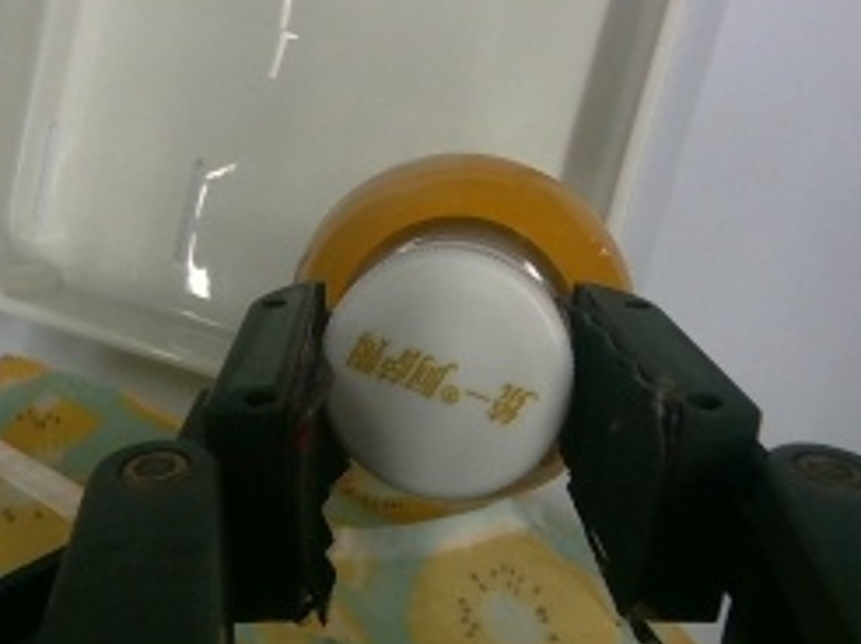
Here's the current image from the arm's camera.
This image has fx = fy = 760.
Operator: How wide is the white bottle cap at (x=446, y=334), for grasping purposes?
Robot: 2.9 centimeters
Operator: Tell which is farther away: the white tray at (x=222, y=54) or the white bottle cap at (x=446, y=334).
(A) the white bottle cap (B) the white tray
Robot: B
